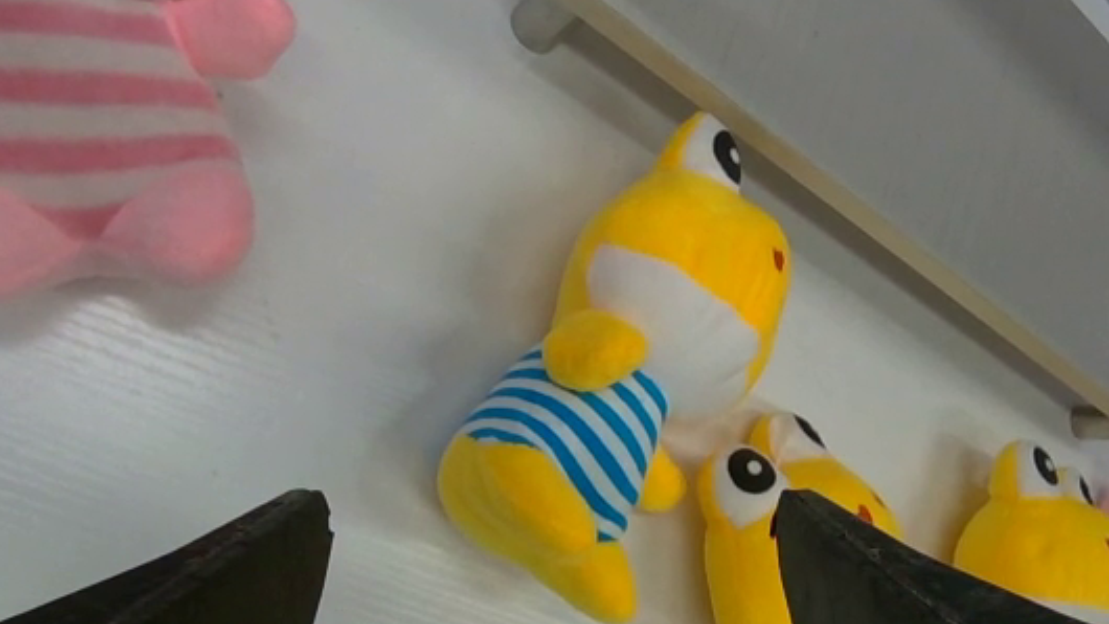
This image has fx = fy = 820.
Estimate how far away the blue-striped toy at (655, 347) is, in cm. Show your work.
Physical size: about 16.7 cm
Edges: (519, 564), (748, 201)
Size in the image = sqrt((748 - 519)^2 + (564 - 201)^2) = 429 px
Depth = focal length * physical size / size in the image = 820 * 16.7 / 429 = 31.9 cm
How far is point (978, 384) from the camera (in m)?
0.51
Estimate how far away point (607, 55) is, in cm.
38.6
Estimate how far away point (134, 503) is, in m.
0.29
